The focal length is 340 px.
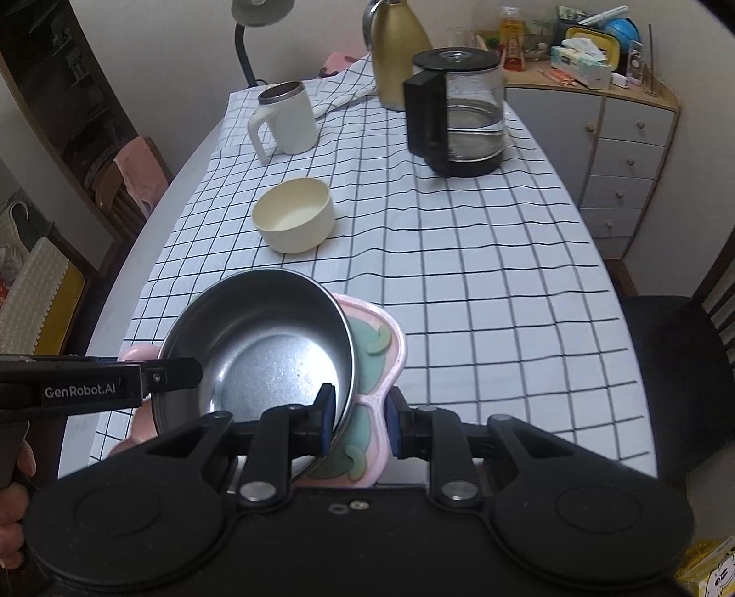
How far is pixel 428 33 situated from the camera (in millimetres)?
767

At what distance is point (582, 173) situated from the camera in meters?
0.81

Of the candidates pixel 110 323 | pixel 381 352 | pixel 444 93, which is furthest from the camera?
pixel 110 323

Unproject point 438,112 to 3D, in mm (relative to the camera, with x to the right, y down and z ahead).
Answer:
(103, -265, 391)

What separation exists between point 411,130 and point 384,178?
0.407 ft

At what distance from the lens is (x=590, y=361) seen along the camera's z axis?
29.4 centimetres

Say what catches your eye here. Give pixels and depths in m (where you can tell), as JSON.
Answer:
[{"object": "cream bowl", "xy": [294, 221]}, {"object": "black seat", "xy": [666, 368]}, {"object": "pink plate", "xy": [377, 349], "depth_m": 0.146}, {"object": "grey drawer cabinet", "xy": [620, 152], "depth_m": 0.709}]

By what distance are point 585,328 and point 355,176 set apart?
41.3 centimetres

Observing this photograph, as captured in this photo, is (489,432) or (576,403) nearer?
(489,432)

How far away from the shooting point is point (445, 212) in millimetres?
448

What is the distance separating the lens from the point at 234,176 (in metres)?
0.63

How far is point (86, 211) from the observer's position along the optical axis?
5.467 ft

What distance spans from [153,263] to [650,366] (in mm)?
1024

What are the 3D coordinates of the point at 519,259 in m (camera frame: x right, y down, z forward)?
(0.192, -0.063, 0.380)

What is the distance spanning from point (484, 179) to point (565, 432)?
378 millimetres

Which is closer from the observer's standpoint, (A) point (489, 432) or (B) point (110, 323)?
(A) point (489, 432)

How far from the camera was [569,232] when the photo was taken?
38.5cm

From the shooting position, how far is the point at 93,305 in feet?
5.44
